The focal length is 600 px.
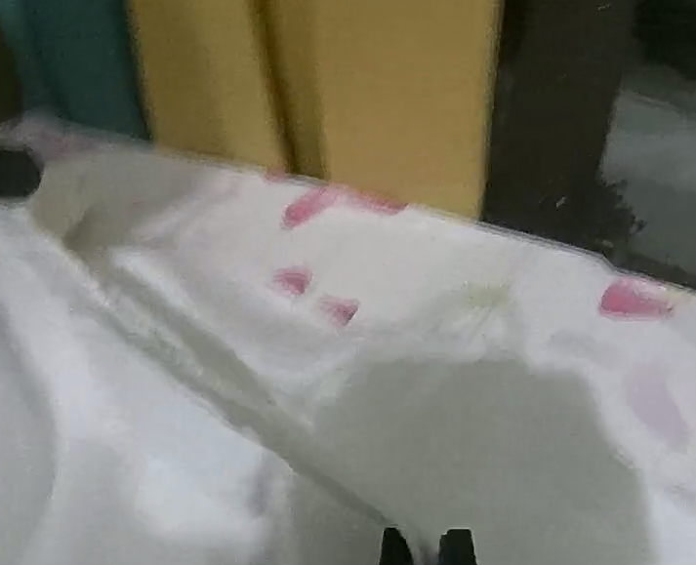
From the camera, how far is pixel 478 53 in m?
0.28

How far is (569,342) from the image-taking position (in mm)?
257

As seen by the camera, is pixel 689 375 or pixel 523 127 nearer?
pixel 689 375

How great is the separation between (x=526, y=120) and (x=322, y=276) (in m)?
0.17

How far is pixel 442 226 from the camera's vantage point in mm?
345

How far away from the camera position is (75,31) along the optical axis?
0.42 meters

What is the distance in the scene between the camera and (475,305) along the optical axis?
0.924 ft

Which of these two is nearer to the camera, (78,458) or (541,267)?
(78,458)

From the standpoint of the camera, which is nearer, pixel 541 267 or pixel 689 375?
pixel 689 375

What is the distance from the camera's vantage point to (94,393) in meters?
0.22

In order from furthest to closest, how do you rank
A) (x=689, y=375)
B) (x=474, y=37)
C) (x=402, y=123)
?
1. (x=402, y=123)
2. (x=474, y=37)
3. (x=689, y=375)

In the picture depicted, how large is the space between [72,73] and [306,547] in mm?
447

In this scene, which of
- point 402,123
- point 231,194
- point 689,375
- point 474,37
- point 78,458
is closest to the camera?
point 78,458

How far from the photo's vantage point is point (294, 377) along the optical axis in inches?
9.59

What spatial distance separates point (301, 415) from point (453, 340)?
7.7 cm

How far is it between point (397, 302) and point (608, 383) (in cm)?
10.6

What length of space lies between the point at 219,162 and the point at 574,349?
28.2 centimetres

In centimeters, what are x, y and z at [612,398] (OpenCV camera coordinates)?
(10.9, 4.6, 22.7)

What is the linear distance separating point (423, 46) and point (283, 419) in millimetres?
196

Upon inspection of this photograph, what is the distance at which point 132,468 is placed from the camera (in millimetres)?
197

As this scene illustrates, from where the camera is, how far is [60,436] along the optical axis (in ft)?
0.68

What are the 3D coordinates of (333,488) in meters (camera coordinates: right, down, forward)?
(-0.006, 0.066, 0.187)

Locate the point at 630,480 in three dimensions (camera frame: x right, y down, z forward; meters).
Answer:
(0.102, 0.069, 0.191)
